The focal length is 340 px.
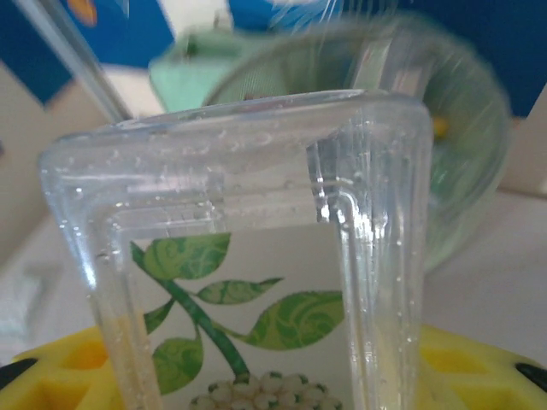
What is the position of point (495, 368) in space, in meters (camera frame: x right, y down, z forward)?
(0.042, 0.031, 0.062)

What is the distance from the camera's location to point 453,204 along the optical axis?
8.65 inches

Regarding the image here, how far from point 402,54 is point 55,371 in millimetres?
364

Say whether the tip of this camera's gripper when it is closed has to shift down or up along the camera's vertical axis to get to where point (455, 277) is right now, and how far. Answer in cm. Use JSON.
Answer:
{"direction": "down", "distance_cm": 6.7}

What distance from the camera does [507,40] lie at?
372 mm

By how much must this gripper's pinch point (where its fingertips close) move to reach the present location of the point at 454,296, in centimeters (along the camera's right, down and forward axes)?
(24.6, 9.1, 35.8)

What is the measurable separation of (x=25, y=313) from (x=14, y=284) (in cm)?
7.0

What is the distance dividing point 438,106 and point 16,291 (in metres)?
0.72

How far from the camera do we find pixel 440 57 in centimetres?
30.3

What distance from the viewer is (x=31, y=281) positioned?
0.60 meters

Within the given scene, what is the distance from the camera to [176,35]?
0.57m

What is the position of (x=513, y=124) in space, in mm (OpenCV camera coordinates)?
(324, -108, 446)

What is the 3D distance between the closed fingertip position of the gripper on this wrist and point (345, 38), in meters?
0.34

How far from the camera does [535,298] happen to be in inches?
17.00

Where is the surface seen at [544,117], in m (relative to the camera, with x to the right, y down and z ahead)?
(0.345, -0.111, 0.422)

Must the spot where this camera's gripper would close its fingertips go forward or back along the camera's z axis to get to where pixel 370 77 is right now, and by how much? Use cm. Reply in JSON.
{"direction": "forward", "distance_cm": 22.1}

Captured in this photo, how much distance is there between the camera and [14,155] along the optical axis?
2.138 feet

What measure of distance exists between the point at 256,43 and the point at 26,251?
1.918 ft

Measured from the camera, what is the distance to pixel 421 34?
31.8 centimetres

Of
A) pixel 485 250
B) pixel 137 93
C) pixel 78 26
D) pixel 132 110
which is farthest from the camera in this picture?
pixel 132 110

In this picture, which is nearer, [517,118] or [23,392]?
[23,392]

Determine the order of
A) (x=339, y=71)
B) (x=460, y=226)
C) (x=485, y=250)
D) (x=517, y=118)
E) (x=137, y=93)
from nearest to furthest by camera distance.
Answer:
1. (x=460, y=226)
2. (x=339, y=71)
3. (x=517, y=118)
4. (x=485, y=250)
5. (x=137, y=93)

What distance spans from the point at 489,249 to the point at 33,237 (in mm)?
809

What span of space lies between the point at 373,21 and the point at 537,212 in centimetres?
38.3

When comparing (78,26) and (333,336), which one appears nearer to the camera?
(333,336)

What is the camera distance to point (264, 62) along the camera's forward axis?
0.36m

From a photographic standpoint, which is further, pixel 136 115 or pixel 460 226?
pixel 136 115
